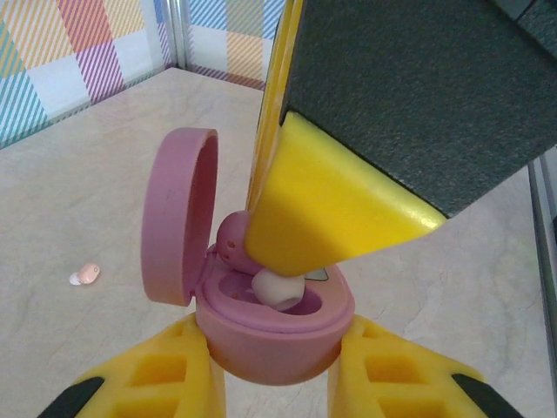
1. Which is farther from the spot the photo was taken from, pixel (520,233) or pixel (341,330)? Reply in plain English.
Of pixel (520,233) and pixel (341,330), the one with the larger depth is pixel (520,233).
2. hey which is further back, pixel (112,29) or pixel (212,159)
Reply in plain English.
Measured from the camera, the farther of pixel (112,29) and pixel (212,159) is pixel (112,29).
3. What's the camera's distance to pixel (392,376), in cm? Reply in plain English.
Relative to the camera, pixel (392,376) sits at a depth of 6.7 cm.
4. If I'm looking through this camera, how far away is pixel (164,153), in cm? Reply in plain English.
The depth of pixel (164,153) is 6.5 cm.
5. distance pixel (212,159) and pixel (164,153)
Give it in cm. Reply in plain English.
Pixel (164,153) lies at a distance from pixel (212,159) of about 3.9 cm.
6. Need depth of pixel (217,367) from the camera. Give it in cm. Reply in plain English.
The estimated depth of pixel (217,367) from the camera is 7.4 cm.
